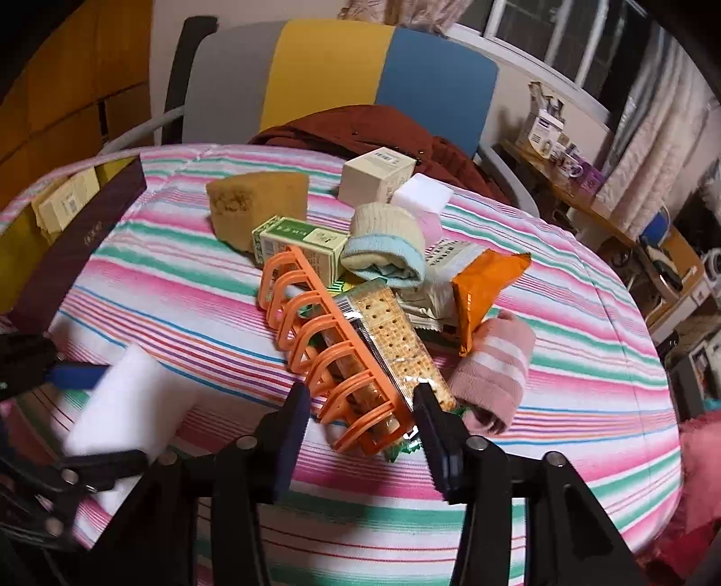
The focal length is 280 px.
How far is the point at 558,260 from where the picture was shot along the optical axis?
339 mm

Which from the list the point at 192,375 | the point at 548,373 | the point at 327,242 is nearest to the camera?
the point at 192,375

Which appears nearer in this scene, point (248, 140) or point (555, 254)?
point (555, 254)

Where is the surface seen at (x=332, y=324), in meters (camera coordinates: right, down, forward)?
(-0.014, 0.004, 0.142)

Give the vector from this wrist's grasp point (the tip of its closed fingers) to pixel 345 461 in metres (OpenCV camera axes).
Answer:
(-0.009, 0.045, 0.012)

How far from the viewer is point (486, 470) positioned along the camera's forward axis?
0.06 m

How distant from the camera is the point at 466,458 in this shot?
0.239 feet

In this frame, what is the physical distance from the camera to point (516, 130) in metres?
0.88

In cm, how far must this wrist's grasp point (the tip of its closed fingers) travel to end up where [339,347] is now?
2.5

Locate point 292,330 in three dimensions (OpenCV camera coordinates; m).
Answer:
(-0.042, 0.009, 0.172)

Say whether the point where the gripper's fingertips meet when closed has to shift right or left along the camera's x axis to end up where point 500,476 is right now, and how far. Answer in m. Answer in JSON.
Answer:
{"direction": "right", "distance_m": 0.038}

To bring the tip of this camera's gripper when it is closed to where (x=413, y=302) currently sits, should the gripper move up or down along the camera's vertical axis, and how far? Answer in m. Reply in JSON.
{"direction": "up", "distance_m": 0.047}

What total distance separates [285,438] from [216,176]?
0.36 m

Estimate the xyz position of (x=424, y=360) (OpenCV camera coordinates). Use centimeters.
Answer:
(3.9, 2.6, 16.3)

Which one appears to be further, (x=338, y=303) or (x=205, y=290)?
(x=205, y=290)

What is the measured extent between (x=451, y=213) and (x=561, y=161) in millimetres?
1007

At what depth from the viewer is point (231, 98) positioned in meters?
0.68

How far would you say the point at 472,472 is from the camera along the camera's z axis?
0.223 ft

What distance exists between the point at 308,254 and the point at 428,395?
0.12 m

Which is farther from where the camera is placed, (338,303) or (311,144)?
(311,144)

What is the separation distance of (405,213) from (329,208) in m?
0.12

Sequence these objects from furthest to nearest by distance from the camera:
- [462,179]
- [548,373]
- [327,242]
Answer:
1. [462,179]
2. [548,373]
3. [327,242]

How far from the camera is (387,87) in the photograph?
64.7cm

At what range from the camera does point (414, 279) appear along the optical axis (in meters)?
0.18

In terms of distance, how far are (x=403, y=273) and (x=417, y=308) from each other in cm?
2.7

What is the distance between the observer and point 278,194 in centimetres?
19.8

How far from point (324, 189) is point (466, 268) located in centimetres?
21.7
